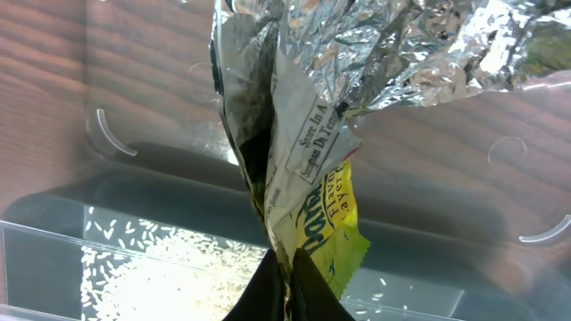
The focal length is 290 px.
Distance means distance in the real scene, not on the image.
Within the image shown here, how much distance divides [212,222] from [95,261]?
3.55 inches

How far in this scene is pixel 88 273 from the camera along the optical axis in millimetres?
200

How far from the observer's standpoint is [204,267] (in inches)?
7.63

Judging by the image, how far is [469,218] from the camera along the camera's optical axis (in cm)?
17.7

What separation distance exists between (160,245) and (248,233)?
0.197ft

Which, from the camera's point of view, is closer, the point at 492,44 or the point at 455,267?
the point at 492,44

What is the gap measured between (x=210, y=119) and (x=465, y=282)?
0.20 m

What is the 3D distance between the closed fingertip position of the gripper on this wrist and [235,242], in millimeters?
99

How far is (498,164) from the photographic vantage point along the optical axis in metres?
0.17

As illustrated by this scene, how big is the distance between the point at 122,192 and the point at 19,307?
0.13m

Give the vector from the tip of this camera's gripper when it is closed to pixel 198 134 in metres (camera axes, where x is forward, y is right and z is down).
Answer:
(0.072, -0.050, -0.049)

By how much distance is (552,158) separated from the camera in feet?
0.54

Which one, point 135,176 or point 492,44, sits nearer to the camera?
point 492,44

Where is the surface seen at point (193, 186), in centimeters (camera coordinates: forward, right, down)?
(17.7, -5.8, 1.6)

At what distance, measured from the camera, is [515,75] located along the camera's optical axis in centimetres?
14.8

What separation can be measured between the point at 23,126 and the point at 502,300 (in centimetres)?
32.4

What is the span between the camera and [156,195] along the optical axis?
179 mm

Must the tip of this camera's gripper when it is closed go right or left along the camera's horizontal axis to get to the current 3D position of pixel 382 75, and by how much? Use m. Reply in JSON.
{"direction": "right", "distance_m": 0.050}

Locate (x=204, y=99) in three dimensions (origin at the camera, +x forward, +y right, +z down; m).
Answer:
(0.161, -0.046, -0.034)

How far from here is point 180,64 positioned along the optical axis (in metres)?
0.15

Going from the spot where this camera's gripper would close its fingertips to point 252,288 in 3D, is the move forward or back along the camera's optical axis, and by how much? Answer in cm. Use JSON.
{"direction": "back", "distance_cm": 3.0}

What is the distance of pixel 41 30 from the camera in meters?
0.15

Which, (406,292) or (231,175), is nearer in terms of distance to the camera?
(231,175)

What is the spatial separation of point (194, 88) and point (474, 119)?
15.5 cm

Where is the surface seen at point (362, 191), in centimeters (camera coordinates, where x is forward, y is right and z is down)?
(17.4, 4.5, 1.8)
